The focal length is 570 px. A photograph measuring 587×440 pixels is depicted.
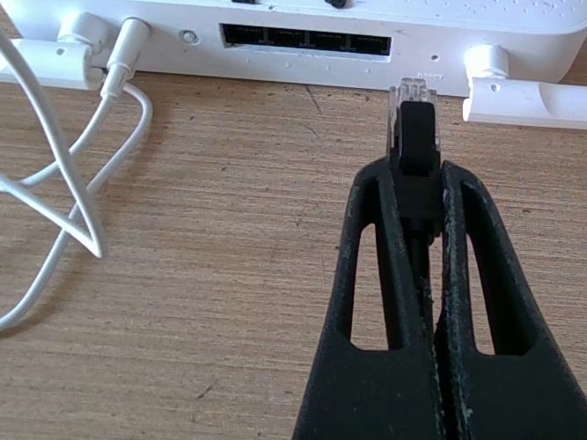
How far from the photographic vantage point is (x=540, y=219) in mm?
172

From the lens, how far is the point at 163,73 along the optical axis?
0.206m

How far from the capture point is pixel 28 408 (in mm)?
157

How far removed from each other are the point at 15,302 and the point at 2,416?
1.21 inches

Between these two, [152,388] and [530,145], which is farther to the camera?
[530,145]

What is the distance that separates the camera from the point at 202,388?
0.156 metres

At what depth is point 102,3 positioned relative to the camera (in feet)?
0.588

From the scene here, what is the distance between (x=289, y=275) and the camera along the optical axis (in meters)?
0.168

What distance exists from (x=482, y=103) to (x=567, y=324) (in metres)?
0.069

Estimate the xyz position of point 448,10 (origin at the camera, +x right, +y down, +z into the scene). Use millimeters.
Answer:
(47, -64, 167)

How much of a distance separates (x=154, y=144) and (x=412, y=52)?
8.9 centimetres

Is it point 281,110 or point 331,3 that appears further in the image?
point 281,110

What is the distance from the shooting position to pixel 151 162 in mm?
189

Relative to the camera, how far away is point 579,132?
0.186 meters

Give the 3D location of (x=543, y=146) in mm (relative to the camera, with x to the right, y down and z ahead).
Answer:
(85, -25, 184)

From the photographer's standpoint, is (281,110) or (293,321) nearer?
(293,321)

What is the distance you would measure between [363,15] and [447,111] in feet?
0.157

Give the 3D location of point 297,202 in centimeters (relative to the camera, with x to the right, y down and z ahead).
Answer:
(0.2, -0.6, 17.9)

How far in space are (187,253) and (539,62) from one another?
125 millimetres

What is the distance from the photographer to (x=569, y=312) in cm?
15.8
